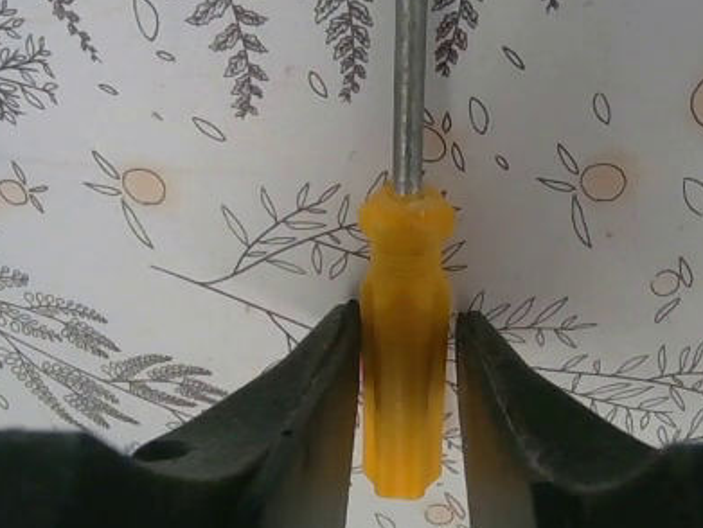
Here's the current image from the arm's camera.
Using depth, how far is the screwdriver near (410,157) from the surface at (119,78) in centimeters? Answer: Going straight from the screwdriver near (410,157) to the surface at (119,78) covers 5.6 centimetres.
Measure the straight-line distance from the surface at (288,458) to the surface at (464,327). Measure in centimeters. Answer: The straight-line distance between the surface at (288,458) and the surface at (464,327) is 6.3 centimetres.
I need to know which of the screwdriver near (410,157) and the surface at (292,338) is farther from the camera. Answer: Seen from the camera, of the screwdriver near (410,157) and the surface at (292,338) the further one is the surface at (292,338).
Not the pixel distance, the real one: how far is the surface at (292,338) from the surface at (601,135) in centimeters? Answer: The straight-line distance between the surface at (292,338) and the surface at (601,135) is 7.8 centimetres.
